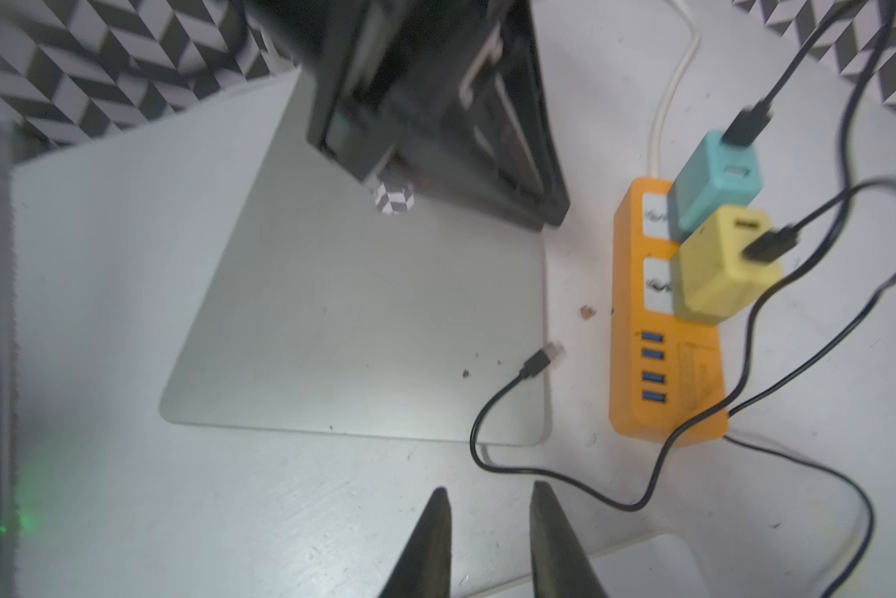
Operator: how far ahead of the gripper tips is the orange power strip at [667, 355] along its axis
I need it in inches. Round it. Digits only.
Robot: 4
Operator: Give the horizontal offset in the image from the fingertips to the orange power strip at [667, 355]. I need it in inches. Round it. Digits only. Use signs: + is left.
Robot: -4
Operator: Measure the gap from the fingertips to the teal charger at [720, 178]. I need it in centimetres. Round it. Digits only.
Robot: 19
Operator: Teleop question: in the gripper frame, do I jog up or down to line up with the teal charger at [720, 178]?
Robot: up
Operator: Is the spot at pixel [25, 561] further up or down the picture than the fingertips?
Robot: down
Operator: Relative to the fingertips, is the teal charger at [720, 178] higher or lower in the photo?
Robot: higher
